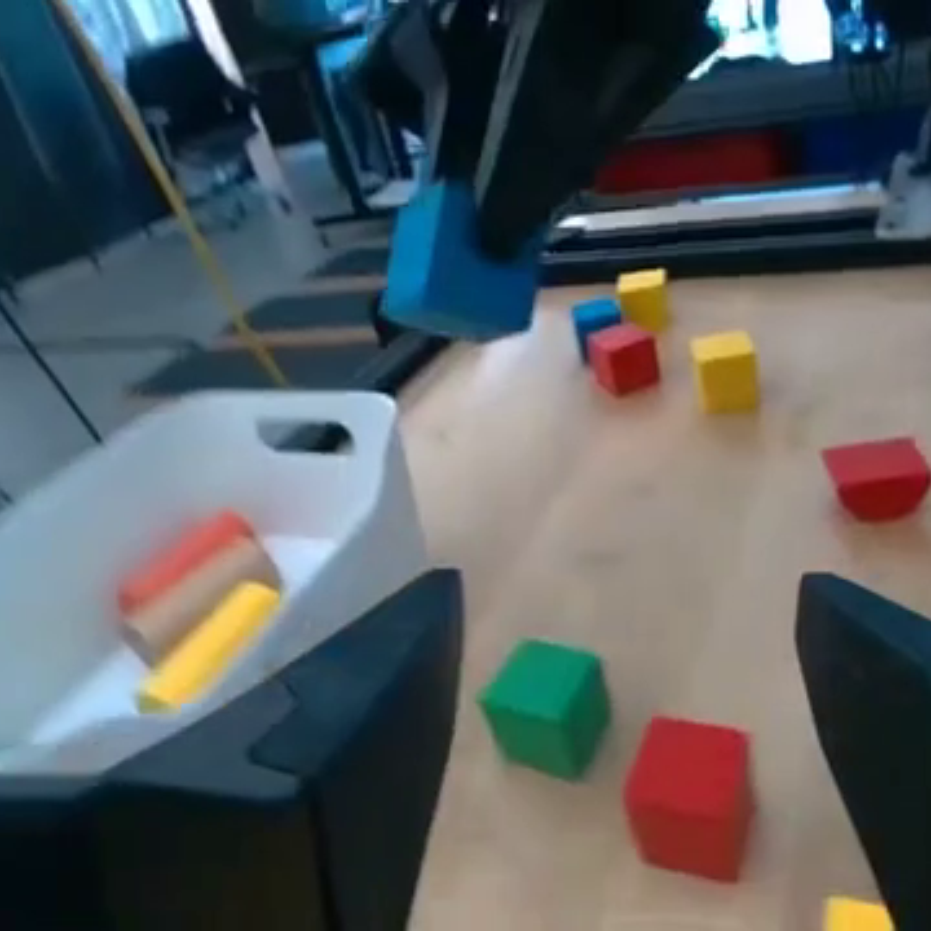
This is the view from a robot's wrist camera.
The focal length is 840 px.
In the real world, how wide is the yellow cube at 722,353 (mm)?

Approx. 32 millimeters

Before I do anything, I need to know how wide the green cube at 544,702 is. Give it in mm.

Approx. 41 millimeters

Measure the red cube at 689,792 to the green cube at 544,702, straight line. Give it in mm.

Approx. 57 millimeters

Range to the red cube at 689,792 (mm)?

Approx. 222 millimeters

